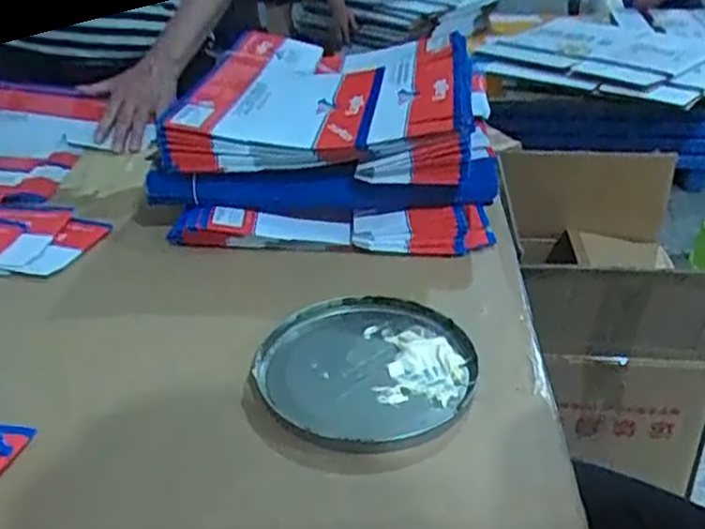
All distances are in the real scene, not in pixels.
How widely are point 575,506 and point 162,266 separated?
17.14 inches

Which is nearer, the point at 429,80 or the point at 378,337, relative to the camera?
the point at 378,337

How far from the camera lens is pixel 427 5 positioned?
2704 millimetres

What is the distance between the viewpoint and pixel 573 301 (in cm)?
103.6

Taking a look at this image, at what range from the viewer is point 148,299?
2.307 ft

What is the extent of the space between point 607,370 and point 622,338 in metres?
0.062

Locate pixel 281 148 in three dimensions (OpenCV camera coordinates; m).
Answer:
(-0.065, -0.107, 0.666)

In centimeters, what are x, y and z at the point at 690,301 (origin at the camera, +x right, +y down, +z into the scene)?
(49.1, 5.4, 105.0)

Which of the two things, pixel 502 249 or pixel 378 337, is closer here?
pixel 378 337

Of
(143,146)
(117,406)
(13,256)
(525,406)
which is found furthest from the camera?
(143,146)

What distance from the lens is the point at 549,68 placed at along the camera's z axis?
231.8cm

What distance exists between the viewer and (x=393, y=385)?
54.7cm

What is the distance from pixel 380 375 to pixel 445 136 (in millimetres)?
241

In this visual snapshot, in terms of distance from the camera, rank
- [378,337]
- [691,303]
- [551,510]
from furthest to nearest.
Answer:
[691,303]
[378,337]
[551,510]

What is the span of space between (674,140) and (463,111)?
6.492 feet

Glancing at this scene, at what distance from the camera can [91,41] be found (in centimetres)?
93.5

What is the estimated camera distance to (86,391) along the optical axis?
0.757 metres

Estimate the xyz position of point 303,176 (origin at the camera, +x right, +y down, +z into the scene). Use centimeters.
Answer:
(-4.8, -8.5, 70.0)

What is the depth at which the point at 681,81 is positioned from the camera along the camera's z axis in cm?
205.0

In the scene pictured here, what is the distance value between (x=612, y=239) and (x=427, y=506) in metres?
1.091

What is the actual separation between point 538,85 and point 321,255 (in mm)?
1777

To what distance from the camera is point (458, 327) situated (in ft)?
2.000

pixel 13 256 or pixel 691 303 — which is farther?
pixel 691 303
